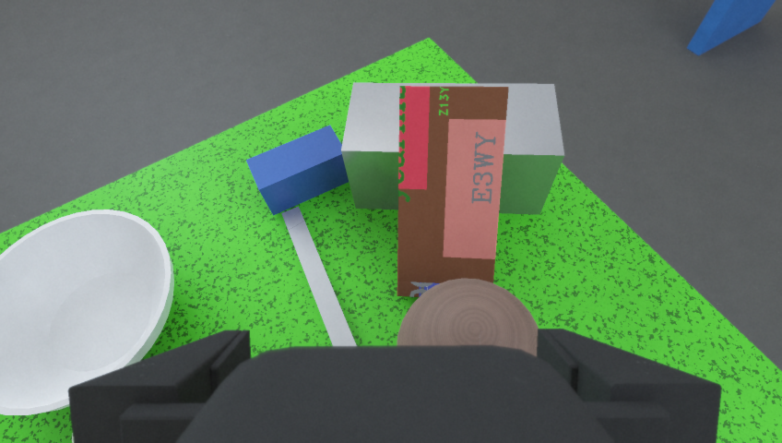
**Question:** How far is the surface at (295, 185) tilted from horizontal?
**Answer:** Roughly 90°.

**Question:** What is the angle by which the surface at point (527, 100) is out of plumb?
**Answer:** Roughly 90°.

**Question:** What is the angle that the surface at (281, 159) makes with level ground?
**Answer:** Roughly 0°.

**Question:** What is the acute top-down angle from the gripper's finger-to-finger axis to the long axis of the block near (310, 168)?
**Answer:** Roughly 27°.

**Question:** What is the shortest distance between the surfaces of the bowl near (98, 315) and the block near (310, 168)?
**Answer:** Roughly 59mm.

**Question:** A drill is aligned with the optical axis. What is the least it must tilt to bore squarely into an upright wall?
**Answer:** Roughly 59°.

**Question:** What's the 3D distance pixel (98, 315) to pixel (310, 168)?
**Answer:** Roughly 151mm.

